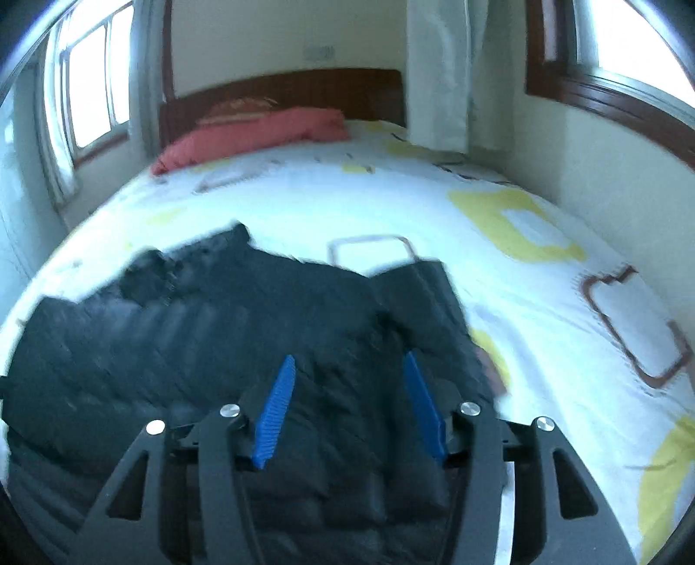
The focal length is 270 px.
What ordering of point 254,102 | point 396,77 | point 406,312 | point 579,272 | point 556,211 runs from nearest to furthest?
point 406,312
point 579,272
point 556,211
point 254,102
point 396,77

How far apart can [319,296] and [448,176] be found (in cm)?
50.5

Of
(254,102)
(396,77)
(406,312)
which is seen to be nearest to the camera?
(406,312)

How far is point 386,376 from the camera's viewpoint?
17.6cm

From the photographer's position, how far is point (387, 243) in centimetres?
34.1

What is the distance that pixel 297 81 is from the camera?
107.9 centimetres

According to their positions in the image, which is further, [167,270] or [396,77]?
[396,77]

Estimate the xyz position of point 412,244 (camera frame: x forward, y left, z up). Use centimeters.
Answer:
(34.0, -8.1, 6.4)

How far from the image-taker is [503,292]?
0.864ft

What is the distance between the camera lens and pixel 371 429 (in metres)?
0.15

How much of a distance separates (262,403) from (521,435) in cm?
8.7

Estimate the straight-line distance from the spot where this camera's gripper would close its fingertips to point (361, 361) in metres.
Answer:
0.06

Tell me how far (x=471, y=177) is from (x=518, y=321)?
0.46 meters

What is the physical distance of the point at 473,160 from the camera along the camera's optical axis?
2.280ft

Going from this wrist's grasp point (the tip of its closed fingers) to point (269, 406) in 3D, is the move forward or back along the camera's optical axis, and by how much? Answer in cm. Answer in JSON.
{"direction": "back", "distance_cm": 4.9}

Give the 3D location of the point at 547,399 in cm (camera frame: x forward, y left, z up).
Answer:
(16.3, -16.2, -8.7)

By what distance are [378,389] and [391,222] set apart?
0.28 meters

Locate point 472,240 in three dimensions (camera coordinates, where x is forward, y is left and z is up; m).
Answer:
(0.348, -0.174, 0.074)

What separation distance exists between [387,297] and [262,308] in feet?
0.37

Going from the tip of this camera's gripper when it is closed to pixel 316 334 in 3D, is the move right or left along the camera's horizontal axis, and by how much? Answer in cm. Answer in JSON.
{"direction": "left", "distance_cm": 2.9}

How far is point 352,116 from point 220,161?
2.587ft

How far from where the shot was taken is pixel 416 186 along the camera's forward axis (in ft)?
1.68

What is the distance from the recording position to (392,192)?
0.48 meters

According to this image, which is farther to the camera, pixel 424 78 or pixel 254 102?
pixel 254 102

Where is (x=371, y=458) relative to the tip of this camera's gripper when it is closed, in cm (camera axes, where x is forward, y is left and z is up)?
(0.8, -1.1, -6.2)

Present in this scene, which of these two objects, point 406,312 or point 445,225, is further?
point 445,225

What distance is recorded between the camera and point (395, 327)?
0.20 m
